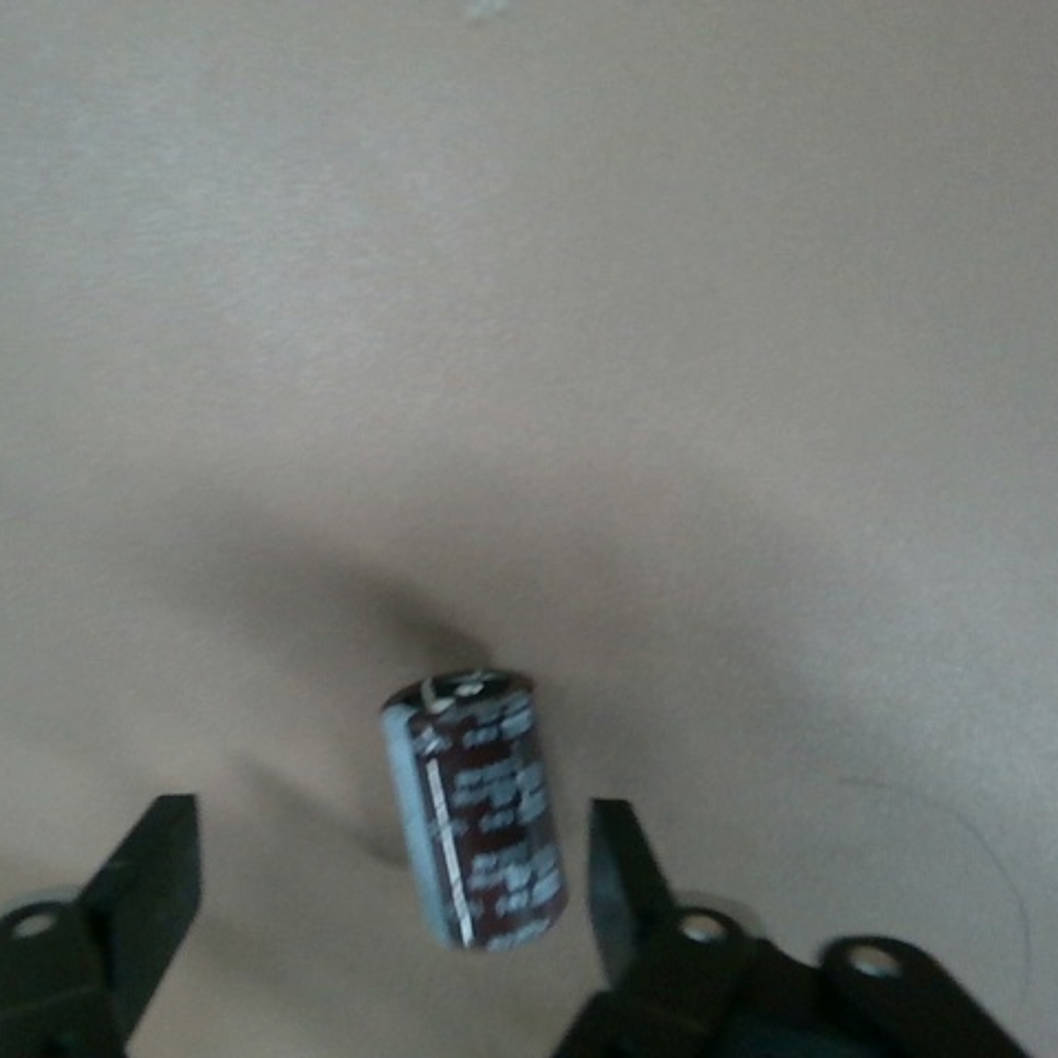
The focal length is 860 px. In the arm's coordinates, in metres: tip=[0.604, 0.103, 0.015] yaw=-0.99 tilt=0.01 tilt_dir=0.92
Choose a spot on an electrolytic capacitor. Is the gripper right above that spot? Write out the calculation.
Electrolytic capacitor: at (474, 810)
Going straight down, the gripper lands at: (399, 815)
Offset right in the picture ≈ 0.016 m
Offset up in the picture ≈ 0.012 m
Picture right, in the arm's axes = (cos(yaw), sin(yaw)) = (cos(-0.99), sin(-0.99)) = (0.549, -0.836)
Picture up, in the arm's axes = (-sin(yaw), cos(yaw)) = (0.836, 0.549)
Move = offset right × picture right + offset up × picture up = 0.016 × (0.549, -0.836) + 0.012 × (0.836, 0.549) = (0.019, -0.007) m
New position = tip + move = (0.604, 0.103) + (0.019, -0.007) = (0.623, 0.096) m
Distance to move = √(0.019² + (-0.007)²) = 0.02025 m
Lined up (within 0.02 m)? 0.02025 ≥ 0.02, so no
